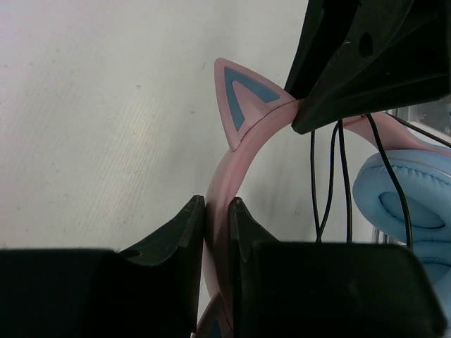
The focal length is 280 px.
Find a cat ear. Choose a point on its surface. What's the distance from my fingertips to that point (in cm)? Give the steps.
Where the fingertips would meet: pixel (216, 203), depth ≈ 14.9 cm
Cat ear: pixel (248, 96), depth ≈ 15.1 cm
Forward = object depth - fingertip depth = 15.1 - 14.9 = 0.2 cm
Right of the fingertips ≈ 1.7 cm
Down from the fingertips ≈ -5.8 cm
Straight-line distance = sqrt(forward^2 + right^2 + down^2) = sqrt(0.2^2 + 1.7^2 + (-5.8)^2) = 6.0 cm
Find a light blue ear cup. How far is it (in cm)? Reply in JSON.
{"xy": [421, 170], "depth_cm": 17.7}
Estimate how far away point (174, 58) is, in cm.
31.2
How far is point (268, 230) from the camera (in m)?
0.31
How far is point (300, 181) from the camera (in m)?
0.34
